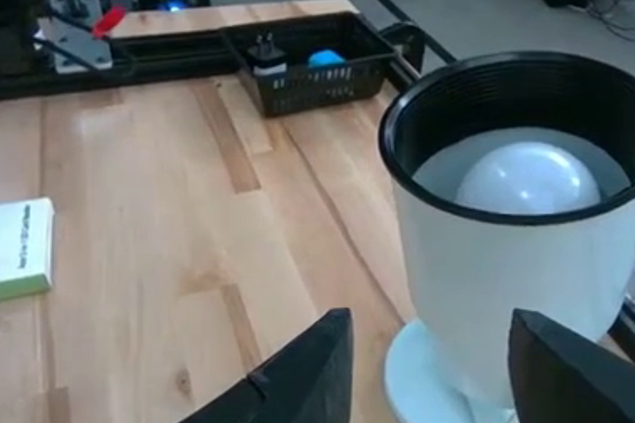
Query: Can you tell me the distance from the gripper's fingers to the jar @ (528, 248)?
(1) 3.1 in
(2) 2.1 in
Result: 1
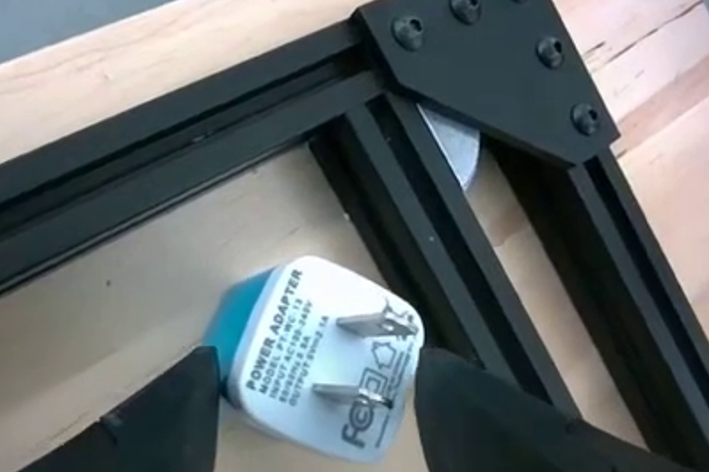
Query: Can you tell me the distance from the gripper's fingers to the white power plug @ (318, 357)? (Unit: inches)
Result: 0.4 in.
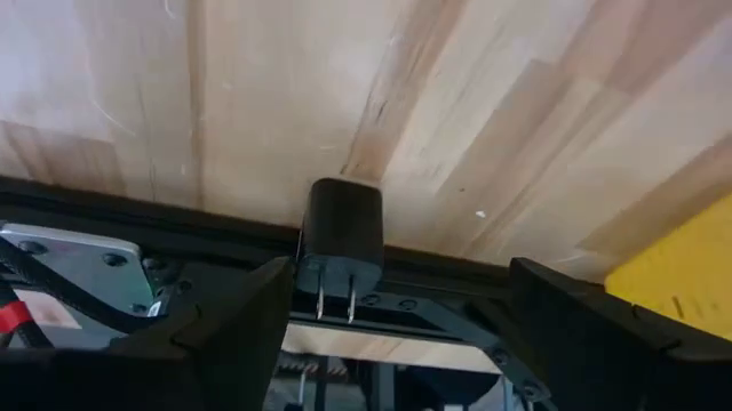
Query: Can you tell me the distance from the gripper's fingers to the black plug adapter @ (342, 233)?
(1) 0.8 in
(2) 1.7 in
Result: 2
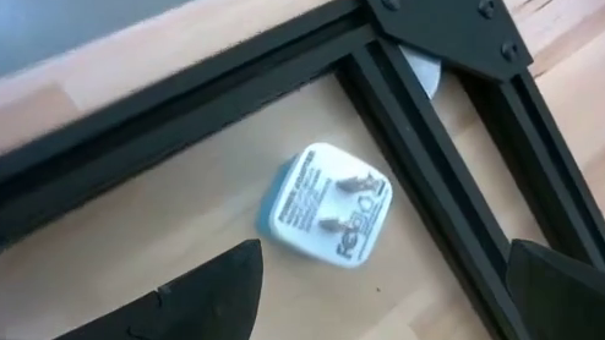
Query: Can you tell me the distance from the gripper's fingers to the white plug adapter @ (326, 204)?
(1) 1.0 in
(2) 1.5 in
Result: 1
